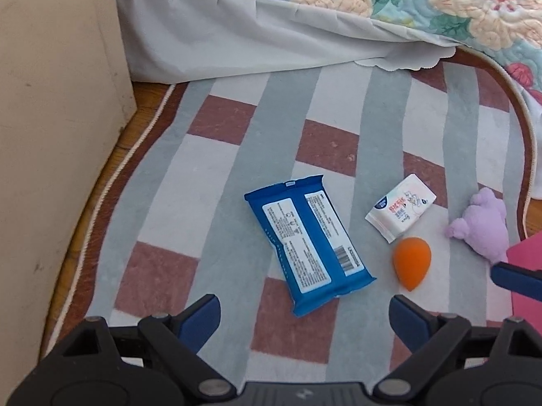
If the robot grabbed at the view's centre and missed the white packet seen at column 402, row 206, which way should the next attempt move, left or right?
Answer:
Right.
If this photo were rotated 90 degrees counterclockwise, would the blue packet seen at column 323, row 267 be above or below the purple plush seen at column 482, row 225?
Answer:
Below.
If y coordinates were measured upward from the bottom edge of the photo, which of the white packet seen at column 402, row 206 or the blue packet seen at column 323, row 267 would have the larger y?
Answer:
The white packet.
A vertical line sweeps across the photo from left to right. Which does it reach last, the purple plush seen at column 482, row 225 or the blue packet seen at column 323, row 267?
Answer:
The purple plush.
